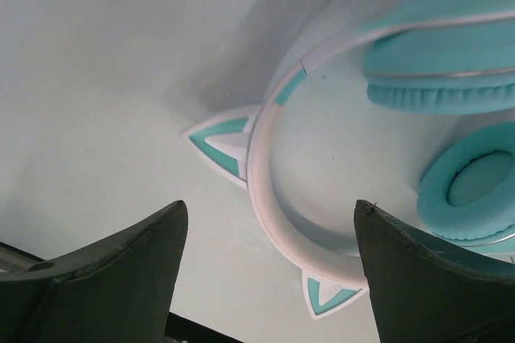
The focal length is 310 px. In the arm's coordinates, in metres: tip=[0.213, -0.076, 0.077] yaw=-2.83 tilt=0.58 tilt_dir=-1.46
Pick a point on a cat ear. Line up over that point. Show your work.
Cat ear: at (217, 137)
Where the gripper would land: (260, 175)
Error right in the picture ≈ -0.025 m
Error up in the picture ≈ 0.027 m
Picture right, in the arm's axes = (cos(yaw), sin(yaw)) = (cos(-2.83), sin(-2.83)) = (-0.952, -0.307)
Picture up, in the arm's axes = (-sin(yaw), cos(yaw)) = (0.307, -0.952)
Move = error right × picture right + error up × picture up = -0.025 × (-0.952, -0.307) + 0.027 × (0.307, -0.952) = (0.032, -0.018) m
New position = tip + move = (0.213, -0.076) + (0.032, -0.018) = (0.245, -0.094) m
Distance to move = √(0.032² + (-0.018)²) = 0.037 m
Lined up to begin with (within 0.02 m)? 0.037 ≥ 0.02, so no
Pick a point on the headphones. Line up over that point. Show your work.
Headphones: at (462, 56)
Where the gripper would land: (260, 175)
Error right in the picture ≈ 0.086 m
Error up in the picture ≈ 0.070 m
Picture right, in the arm's axes = (cos(yaw), sin(yaw)) = (cos(-2.83), sin(-2.83)) = (-0.952, -0.307)
Picture up, in the arm's axes = (-sin(yaw), cos(yaw)) = (0.307, -0.952)
Move = error right × picture right + error up × picture up = 0.086 × (-0.952, -0.307) + 0.070 × (0.307, -0.952) = (-0.060, -0.093) m
New position = tip + move = (0.213, -0.076) + (-0.060, -0.093) = (0.153, -0.169) m
Distance to move = √((-0.060)² + (-0.093)²) = 0.111 m
Lined up to begin with (within 0.02 m)? 0.111 ≥ 0.02, so no
